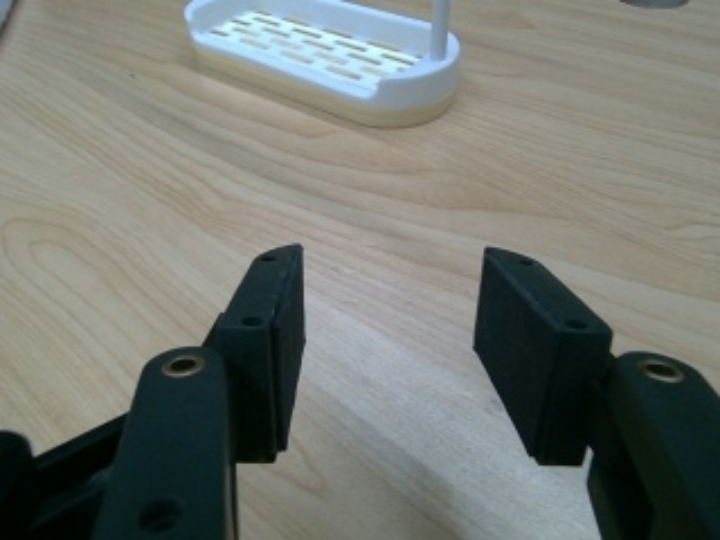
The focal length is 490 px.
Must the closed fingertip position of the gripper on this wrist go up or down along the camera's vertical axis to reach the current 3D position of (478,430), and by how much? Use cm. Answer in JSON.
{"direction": "down", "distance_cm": 3.8}

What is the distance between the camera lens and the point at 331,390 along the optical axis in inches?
5.74

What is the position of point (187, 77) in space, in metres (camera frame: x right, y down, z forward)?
(-0.098, -0.109, 0.275)

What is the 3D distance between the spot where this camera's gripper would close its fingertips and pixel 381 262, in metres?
0.067

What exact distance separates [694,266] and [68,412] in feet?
0.692

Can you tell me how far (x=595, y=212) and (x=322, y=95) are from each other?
13.6 centimetres

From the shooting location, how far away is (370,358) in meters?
0.152

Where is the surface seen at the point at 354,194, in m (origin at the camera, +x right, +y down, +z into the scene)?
(-0.002, -0.031, 0.203)

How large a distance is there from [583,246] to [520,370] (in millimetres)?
113

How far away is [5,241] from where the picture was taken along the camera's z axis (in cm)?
19.2

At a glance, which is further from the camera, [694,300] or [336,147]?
[336,147]

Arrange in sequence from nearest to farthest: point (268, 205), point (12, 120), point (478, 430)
point (478, 430)
point (268, 205)
point (12, 120)

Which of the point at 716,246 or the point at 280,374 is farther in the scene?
the point at 716,246

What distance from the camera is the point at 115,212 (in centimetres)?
20.1

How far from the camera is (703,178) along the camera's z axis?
0.668 feet

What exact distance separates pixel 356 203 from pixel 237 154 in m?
0.066

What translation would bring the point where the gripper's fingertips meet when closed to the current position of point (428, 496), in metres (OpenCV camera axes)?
(0.011, 0.052, 0.013)

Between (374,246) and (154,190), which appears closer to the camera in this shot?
(374,246)

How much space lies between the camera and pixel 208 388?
0.065 m

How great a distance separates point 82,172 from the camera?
22.1 centimetres

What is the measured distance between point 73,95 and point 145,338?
0.603 feet

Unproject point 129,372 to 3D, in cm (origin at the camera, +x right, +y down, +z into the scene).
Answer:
(-7.2, 3.2, 15.2)

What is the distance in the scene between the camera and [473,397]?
0.143m

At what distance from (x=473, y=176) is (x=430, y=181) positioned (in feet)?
0.061

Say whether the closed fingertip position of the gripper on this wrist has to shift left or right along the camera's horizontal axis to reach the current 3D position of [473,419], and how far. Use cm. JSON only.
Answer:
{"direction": "right", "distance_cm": 2.5}

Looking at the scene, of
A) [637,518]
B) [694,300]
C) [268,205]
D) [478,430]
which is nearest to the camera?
[637,518]

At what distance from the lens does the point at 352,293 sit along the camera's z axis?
0.555 feet
